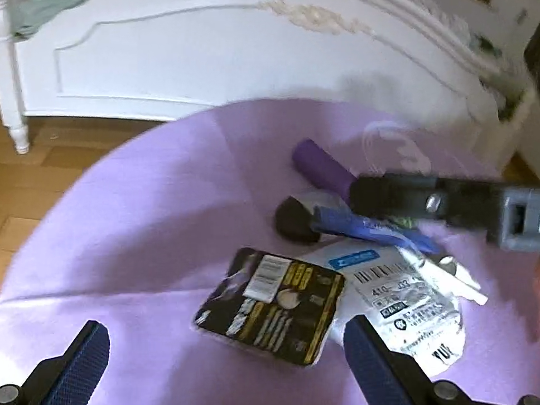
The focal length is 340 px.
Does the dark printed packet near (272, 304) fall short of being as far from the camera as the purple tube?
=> Yes
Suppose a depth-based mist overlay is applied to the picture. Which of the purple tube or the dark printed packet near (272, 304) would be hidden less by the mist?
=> The dark printed packet
